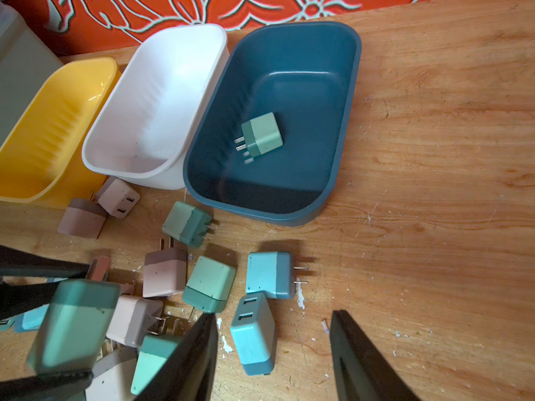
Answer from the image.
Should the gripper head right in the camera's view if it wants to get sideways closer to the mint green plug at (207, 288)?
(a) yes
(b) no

b

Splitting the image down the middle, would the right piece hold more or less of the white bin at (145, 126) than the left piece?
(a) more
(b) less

b

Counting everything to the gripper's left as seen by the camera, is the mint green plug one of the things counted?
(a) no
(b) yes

b

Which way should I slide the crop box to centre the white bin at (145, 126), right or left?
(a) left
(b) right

a

